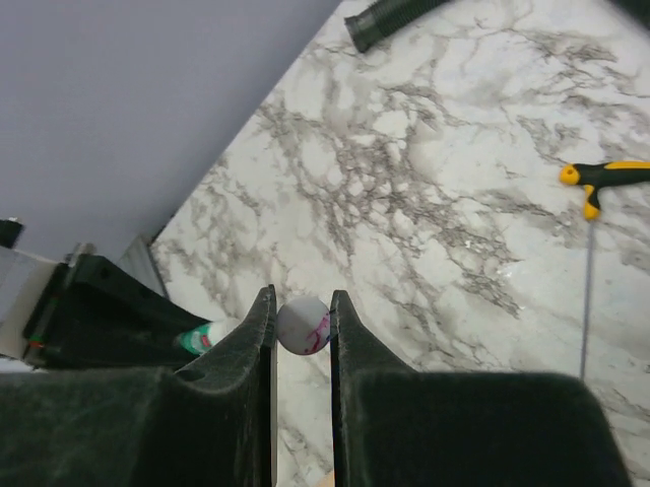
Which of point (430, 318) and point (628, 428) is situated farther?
point (430, 318)

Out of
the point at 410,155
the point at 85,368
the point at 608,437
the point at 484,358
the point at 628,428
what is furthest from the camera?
the point at 410,155

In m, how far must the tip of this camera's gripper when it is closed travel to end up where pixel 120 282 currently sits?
0.17

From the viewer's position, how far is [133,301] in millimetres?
269

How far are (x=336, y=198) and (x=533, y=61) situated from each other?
0.929ft

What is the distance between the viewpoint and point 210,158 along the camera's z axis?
78.2 cm

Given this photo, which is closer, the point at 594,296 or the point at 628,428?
the point at 628,428

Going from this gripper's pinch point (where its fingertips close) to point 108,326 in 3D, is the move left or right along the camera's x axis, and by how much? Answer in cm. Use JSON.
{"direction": "left", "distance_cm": 13.7}

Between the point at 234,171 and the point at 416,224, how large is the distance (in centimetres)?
36.7

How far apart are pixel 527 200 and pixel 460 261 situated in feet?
0.30

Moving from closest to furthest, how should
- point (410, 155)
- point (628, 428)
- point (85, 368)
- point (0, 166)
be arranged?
point (85, 368) → point (628, 428) → point (410, 155) → point (0, 166)

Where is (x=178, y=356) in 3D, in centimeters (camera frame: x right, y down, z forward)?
(-10.6, 7.8, 27.9)

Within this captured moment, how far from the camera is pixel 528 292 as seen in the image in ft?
1.25

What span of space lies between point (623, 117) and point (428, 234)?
0.714ft

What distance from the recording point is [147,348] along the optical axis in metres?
0.27

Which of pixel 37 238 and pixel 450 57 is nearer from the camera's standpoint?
pixel 450 57

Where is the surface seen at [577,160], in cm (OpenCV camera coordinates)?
(24.7, -8.5, 39.0)

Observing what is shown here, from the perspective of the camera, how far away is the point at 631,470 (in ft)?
1.00

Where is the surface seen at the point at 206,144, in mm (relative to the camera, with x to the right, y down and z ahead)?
(-232, -195, 759)

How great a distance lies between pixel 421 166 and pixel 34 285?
1.325 ft

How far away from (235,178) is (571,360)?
1.817 feet

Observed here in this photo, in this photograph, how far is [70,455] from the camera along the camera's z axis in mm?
30

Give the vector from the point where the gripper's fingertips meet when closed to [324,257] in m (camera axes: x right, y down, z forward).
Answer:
(0.001, -0.005, 0.383)

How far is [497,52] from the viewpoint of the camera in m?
0.48

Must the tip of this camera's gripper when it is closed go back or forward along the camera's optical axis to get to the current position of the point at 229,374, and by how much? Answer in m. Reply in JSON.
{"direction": "back", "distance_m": 0.075}

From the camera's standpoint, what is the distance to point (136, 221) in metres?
0.79

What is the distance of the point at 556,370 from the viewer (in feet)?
1.15
